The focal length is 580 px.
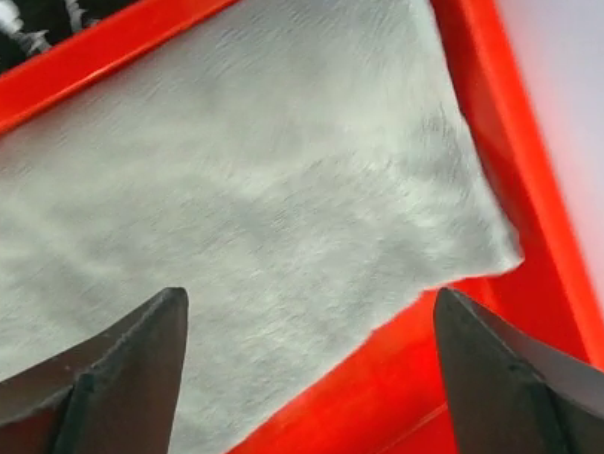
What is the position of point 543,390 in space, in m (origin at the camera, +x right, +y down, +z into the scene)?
(0.035, 0.024, 0.083)

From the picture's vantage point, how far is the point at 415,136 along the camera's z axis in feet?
0.854

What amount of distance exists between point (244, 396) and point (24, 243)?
12.9 centimetres

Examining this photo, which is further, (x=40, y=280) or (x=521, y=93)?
(x=40, y=280)

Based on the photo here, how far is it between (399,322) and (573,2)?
0.195 m

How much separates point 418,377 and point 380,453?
0.053 meters

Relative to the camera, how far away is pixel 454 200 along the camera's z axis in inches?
10.85

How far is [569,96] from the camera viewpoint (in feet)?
0.722

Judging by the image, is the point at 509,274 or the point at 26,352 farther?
the point at 509,274

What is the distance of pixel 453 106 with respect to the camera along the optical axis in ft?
0.820

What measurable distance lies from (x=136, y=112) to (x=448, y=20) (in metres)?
0.127

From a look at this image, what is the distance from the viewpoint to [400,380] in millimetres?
345

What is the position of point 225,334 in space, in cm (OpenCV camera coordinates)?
(-3.7, 5.2, 28.5)

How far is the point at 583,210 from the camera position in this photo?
25.0 cm

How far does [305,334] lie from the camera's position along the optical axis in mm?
298

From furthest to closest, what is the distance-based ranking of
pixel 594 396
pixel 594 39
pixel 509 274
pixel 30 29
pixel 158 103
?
pixel 509 274, pixel 30 29, pixel 158 103, pixel 594 39, pixel 594 396

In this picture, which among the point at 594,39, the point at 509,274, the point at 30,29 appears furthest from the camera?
the point at 509,274

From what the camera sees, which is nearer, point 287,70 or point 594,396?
point 594,396

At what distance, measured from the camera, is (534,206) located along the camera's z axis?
0.800ft

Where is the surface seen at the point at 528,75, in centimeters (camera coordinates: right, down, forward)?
(9.0, -6.0, 22.9)

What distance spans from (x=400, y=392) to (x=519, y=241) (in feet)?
0.408

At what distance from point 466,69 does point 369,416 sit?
21.1 cm

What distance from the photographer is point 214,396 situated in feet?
0.962
